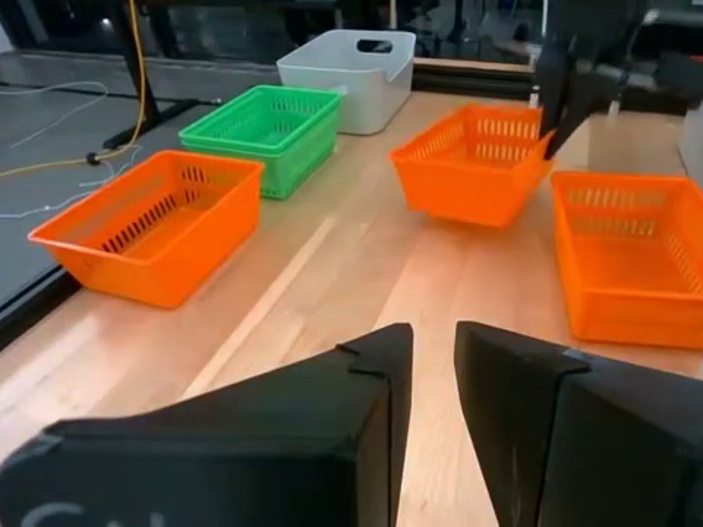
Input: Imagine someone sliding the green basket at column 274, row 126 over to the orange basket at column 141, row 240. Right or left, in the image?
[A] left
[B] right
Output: A
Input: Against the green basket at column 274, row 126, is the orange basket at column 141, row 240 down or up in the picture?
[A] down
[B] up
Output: A
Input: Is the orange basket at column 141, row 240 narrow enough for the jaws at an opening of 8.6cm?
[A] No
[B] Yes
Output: A
